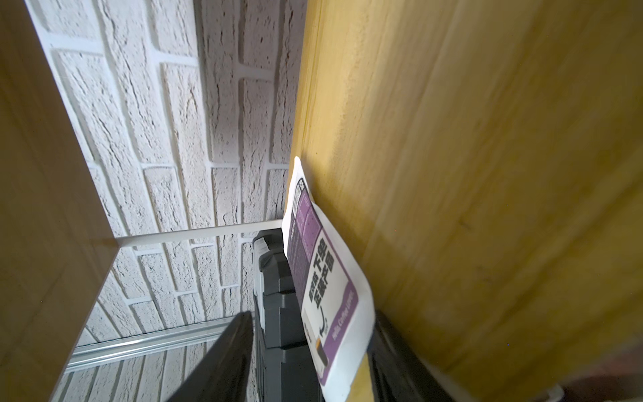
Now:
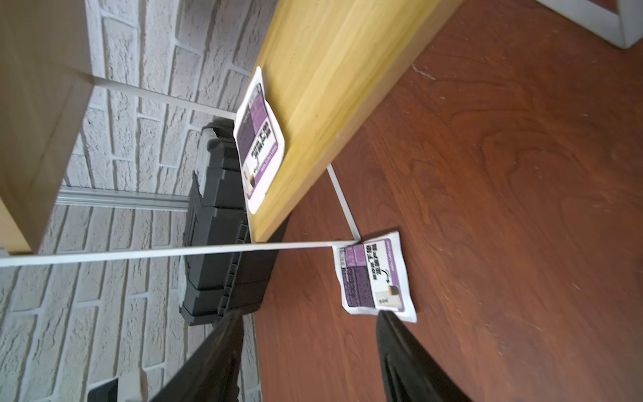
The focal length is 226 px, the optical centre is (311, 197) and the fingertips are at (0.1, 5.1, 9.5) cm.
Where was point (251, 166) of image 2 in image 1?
[313, 320]
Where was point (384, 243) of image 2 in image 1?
out of view
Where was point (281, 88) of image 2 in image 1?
[336, 176]
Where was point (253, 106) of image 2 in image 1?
[298, 212]
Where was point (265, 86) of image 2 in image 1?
[308, 181]
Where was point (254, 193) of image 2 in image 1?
[329, 378]
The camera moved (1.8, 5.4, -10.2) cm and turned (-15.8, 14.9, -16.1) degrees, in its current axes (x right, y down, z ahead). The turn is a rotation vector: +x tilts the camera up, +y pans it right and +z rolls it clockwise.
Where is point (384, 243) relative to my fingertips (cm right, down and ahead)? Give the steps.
Same point in image 1: out of view, so can't triangulate
Depth by eye ≈ 29.0 cm
Right of the camera ≈ 9.5 cm
Down from the camera ≈ 5.6 cm
From the fingertips = (right, down, depth) − fingertips = (9.5, 5.6, 29.0) − (0.1, 5.1, 9.5) = (9.4, 0.5, 19.5) cm
Between the fingers? no
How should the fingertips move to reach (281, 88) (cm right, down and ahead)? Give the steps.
Same point in image 1: (336, 176)
Lens distortion: small, but non-square pixels can throw off triangulation
Depth by eye ≈ 21.7 cm
Right of the camera ≈ -2.8 cm
Down from the camera ≈ -9.7 cm
From the fingertips = (right, down, depth) − fingertips = (-2.8, -9.7, 21.7) − (0.1, 5.1, 9.5) = (-2.9, -14.8, 12.2) cm
Between the fingers? no
